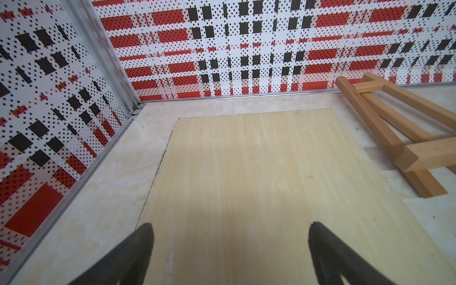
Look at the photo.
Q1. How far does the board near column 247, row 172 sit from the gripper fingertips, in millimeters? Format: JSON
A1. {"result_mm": 134}

